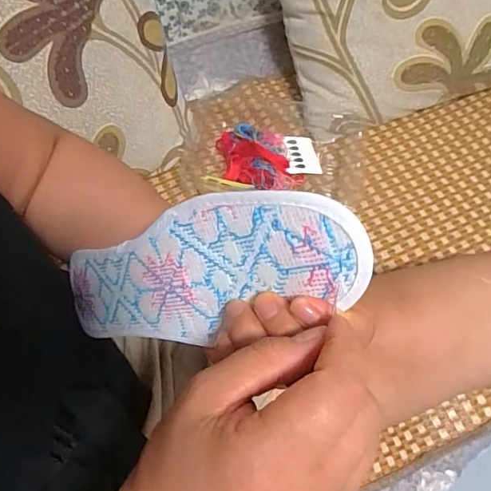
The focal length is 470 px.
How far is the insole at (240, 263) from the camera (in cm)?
27.4
